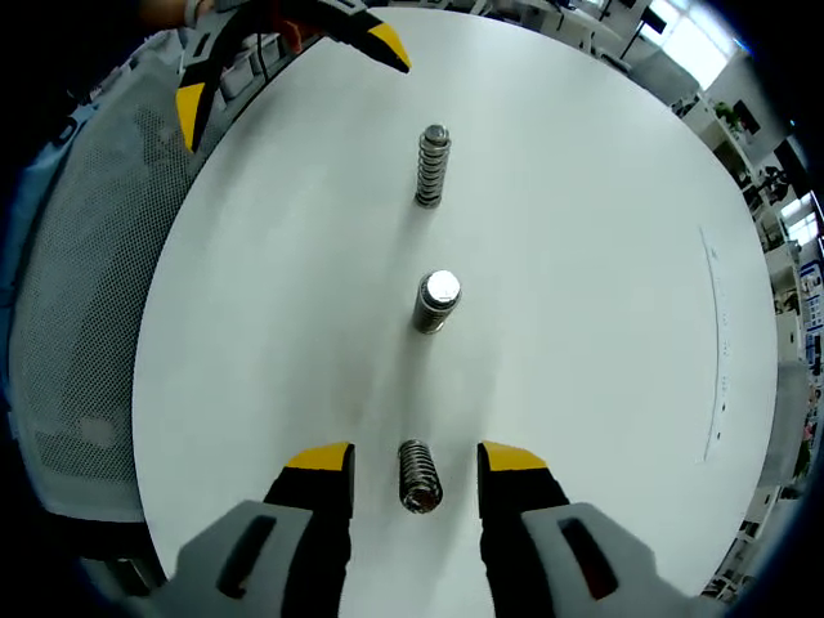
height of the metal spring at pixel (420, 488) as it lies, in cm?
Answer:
6.0 centimeters
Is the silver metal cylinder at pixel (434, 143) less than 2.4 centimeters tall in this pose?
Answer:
no
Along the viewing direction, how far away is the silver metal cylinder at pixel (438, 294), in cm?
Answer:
9.4 centimeters
